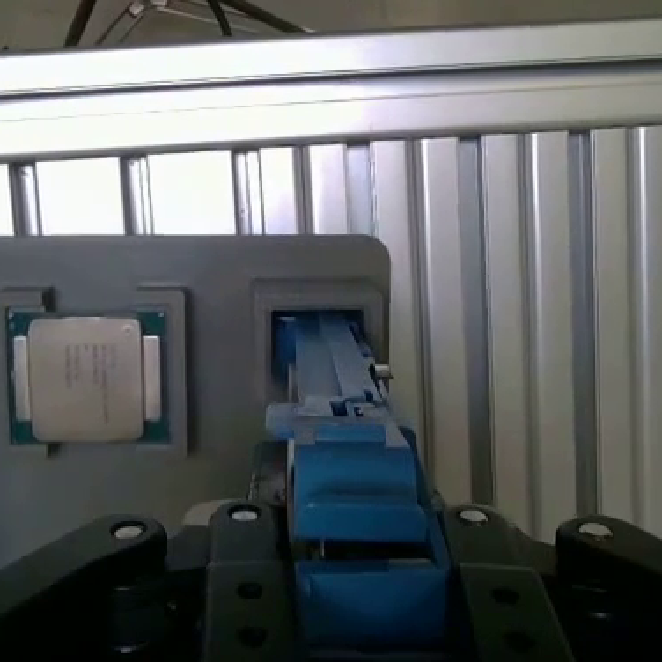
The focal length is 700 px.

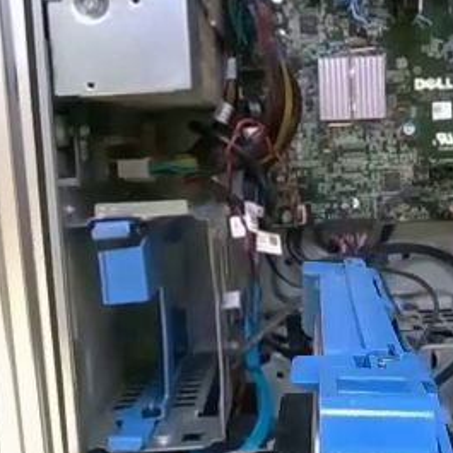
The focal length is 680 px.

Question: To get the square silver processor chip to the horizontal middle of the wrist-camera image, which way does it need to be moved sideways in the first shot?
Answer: right

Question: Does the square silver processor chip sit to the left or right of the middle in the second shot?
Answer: right

